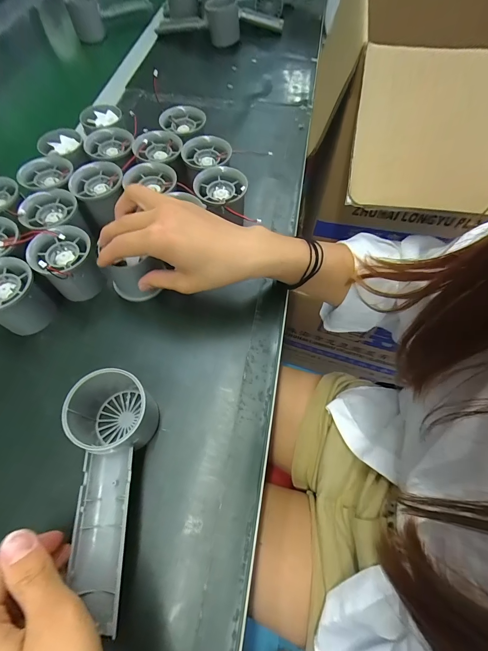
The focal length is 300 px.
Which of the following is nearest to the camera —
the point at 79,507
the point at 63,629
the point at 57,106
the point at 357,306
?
the point at 63,629

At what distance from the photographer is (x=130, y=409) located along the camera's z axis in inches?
10.05

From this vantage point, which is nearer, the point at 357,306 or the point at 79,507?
the point at 79,507

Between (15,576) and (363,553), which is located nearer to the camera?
(15,576)

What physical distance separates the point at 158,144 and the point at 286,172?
0.539 ft

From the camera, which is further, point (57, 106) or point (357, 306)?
point (57, 106)

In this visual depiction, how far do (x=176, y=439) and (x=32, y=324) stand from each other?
0.176 meters

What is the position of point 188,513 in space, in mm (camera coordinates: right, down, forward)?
(-42, 142, 226)

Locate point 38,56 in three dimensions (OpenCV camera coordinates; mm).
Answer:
(-806, -1052, 1182)

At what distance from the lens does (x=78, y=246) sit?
0.286 meters

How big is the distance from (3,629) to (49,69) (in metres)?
1.720

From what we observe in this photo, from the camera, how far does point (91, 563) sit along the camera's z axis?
0.191 meters

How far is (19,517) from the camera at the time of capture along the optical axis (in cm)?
22.8

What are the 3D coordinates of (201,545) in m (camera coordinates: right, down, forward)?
(-0.031, 0.159, 0.216)

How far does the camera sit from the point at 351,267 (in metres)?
0.298

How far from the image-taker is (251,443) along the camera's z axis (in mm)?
249

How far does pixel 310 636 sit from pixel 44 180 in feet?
1.888

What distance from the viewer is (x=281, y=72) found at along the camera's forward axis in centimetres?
53.6

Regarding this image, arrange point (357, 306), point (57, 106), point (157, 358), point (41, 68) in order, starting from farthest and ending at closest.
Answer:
point (57, 106)
point (41, 68)
point (357, 306)
point (157, 358)

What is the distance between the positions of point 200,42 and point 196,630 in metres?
0.807

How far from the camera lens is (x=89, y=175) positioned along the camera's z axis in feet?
1.065

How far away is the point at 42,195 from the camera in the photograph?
0.982ft

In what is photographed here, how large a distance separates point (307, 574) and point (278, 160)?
0.522 meters
